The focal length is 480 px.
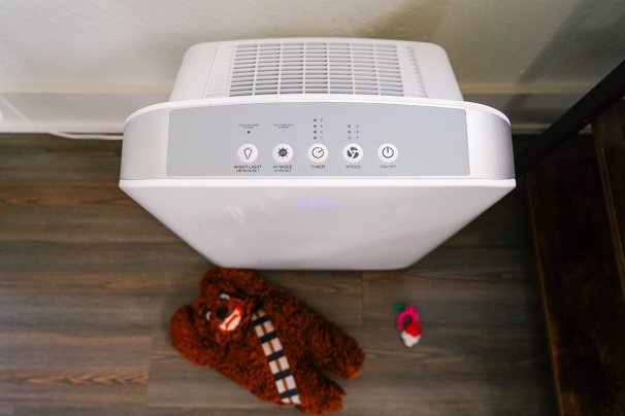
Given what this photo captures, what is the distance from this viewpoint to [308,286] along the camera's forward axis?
3.46ft

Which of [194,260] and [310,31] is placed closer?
[310,31]

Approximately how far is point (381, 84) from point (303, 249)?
0.35 metres

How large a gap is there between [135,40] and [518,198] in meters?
0.86

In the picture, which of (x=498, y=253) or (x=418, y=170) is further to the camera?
(x=498, y=253)

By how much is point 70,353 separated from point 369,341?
632 mm

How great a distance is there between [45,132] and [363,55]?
0.87m

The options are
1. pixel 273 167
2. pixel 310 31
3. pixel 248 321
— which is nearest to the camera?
pixel 273 167

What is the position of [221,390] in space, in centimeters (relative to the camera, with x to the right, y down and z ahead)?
(-19, 38, 99)

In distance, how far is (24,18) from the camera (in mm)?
766

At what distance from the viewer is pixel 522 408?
39.1 inches

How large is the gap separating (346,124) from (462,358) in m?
0.70

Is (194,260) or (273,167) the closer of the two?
(273,167)

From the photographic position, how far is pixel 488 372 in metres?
1.01

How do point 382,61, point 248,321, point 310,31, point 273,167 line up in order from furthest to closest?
1. point 248,321
2. point 310,31
3. point 382,61
4. point 273,167

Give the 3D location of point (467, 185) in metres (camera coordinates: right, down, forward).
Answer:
(0.17, -0.02, 0.52)

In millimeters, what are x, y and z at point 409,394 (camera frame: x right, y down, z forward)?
(200, 384, 993)

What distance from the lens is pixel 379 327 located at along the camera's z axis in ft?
3.37

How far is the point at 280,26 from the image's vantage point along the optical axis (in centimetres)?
77

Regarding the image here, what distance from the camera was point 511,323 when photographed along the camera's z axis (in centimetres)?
103

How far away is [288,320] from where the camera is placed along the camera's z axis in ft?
3.24

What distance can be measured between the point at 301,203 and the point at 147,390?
661 millimetres

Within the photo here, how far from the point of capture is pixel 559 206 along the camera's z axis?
3.37 feet
